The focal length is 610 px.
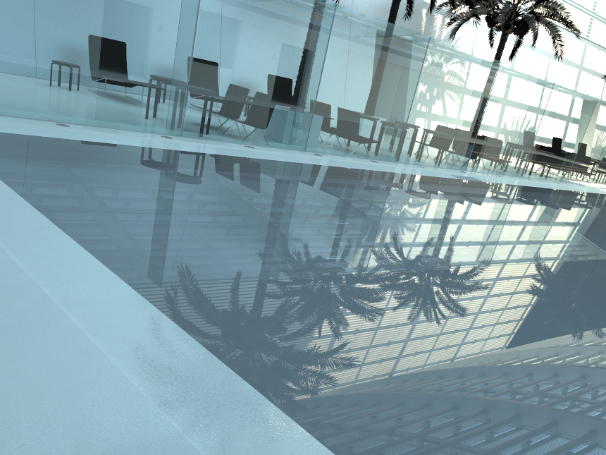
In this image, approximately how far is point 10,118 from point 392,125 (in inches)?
317

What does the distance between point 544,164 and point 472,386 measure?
16.9m

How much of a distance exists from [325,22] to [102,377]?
34.2 ft

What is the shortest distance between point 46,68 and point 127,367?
24.2 ft

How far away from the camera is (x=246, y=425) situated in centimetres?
262

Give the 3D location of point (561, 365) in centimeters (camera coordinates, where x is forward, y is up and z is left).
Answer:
(428, -97, -184)

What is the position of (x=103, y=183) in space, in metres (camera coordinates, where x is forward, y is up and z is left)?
(6.53, 0.44, 2.06)

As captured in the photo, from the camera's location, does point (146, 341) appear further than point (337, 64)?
No

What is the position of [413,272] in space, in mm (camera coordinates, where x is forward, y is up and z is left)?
(5836, -426, -1048)

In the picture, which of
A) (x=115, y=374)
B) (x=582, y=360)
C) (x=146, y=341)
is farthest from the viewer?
(x=582, y=360)

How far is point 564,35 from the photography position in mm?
30738

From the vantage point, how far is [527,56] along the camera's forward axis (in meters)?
28.8

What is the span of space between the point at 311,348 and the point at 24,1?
726 centimetres

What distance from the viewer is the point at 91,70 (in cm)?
951

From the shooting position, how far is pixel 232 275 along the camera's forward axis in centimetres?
461

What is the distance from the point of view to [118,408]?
2488 millimetres

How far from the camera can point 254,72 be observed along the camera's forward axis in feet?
37.4

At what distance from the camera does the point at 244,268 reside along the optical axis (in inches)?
191

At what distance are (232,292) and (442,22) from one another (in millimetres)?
22431

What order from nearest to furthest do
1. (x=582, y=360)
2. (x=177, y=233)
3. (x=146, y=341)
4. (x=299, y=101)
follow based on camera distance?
(x=146, y=341)
(x=582, y=360)
(x=177, y=233)
(x=299, y=101)

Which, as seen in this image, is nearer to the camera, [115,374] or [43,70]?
[115,374]

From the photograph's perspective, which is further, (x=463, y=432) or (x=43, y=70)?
(x=43, y=70)

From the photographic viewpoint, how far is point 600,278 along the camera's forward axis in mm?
7447
